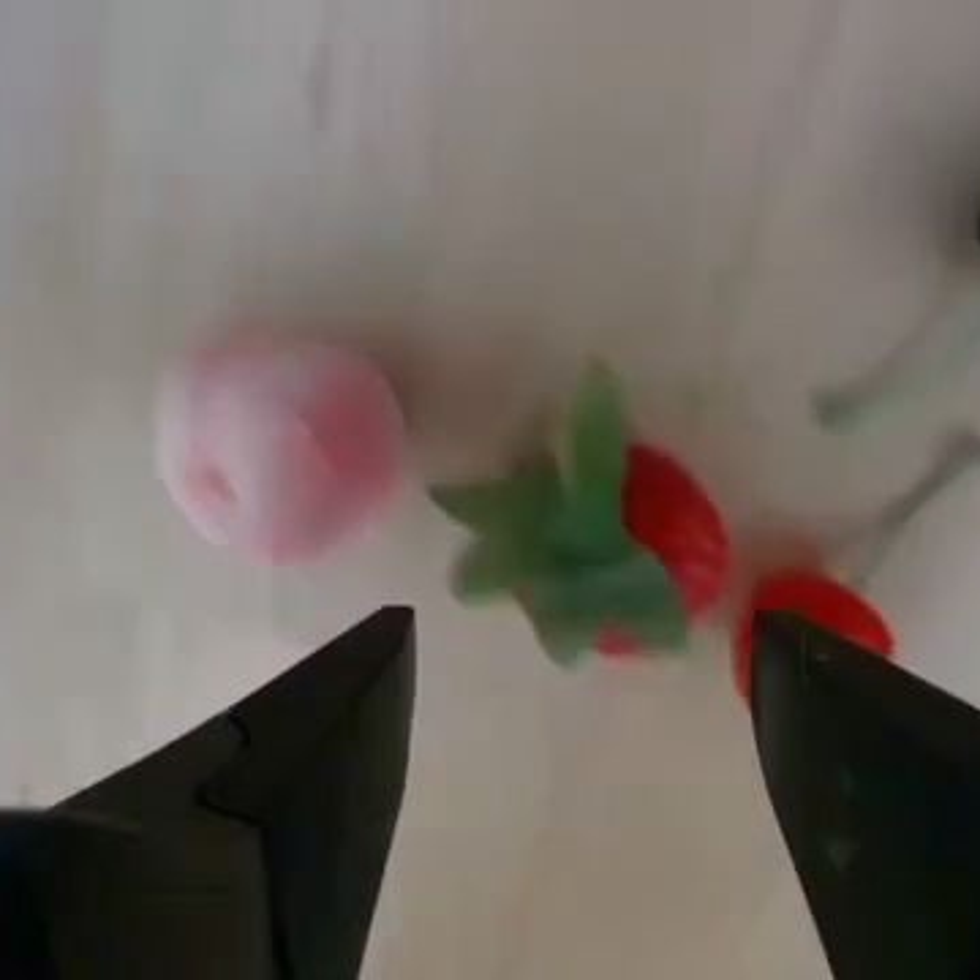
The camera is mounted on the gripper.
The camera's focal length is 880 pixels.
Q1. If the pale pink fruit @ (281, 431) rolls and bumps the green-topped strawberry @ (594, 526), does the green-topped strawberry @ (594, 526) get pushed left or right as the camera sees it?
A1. Right

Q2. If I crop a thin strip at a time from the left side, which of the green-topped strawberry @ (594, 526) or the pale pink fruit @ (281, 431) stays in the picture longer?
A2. The green-topped strawberry

